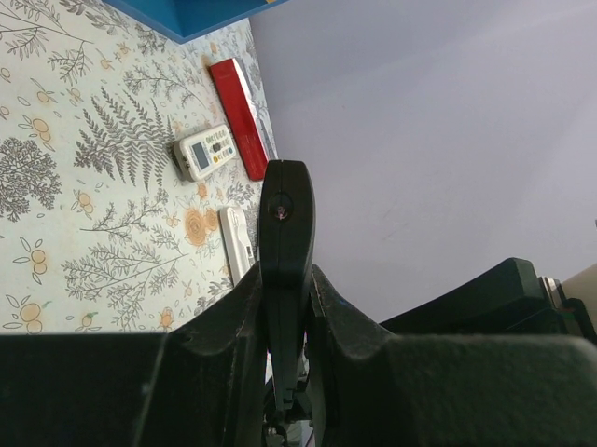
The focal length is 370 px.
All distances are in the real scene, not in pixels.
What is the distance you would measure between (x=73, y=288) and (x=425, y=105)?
700 millimetres

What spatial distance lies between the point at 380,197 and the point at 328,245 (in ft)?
0.50

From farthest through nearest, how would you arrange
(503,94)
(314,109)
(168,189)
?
(314,109)
(503,94)
(168,189)

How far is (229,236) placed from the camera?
48.0 centimetres

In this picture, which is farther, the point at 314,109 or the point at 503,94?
the point at 314,109

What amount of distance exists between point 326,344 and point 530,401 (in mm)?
41

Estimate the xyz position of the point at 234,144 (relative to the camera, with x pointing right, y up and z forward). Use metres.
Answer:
(-0.089, 0.129, 0.576)

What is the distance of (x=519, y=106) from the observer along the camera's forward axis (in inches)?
26.94

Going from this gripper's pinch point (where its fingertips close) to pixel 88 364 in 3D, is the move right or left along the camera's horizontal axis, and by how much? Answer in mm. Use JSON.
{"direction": "left", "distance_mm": 17}

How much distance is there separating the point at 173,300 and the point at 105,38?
260mm

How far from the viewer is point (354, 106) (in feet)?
2.54

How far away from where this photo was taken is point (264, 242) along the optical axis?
84mm

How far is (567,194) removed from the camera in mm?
672

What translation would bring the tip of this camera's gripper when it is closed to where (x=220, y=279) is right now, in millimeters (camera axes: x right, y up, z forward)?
(-87, -48, 310)

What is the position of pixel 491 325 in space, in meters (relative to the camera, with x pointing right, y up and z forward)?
(0.096, -0.047, 0.174)

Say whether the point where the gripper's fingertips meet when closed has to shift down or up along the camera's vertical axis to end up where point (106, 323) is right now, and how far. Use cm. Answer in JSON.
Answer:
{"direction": "down", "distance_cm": 5.7}

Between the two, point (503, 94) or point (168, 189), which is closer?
point (168, 189)

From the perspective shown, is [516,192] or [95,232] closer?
[95,232]

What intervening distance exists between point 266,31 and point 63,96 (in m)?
0.64

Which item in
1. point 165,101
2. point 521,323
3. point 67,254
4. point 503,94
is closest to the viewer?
point 521,323

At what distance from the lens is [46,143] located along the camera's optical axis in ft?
0.86

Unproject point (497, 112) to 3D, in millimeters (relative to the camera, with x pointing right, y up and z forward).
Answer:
(397, 221, 696)

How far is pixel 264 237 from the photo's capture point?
0.08m

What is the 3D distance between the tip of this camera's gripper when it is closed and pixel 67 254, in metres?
0.20

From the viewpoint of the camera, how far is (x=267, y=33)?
32.23 inches

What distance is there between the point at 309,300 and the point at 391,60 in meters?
0.77

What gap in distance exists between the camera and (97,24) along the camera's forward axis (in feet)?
1.10
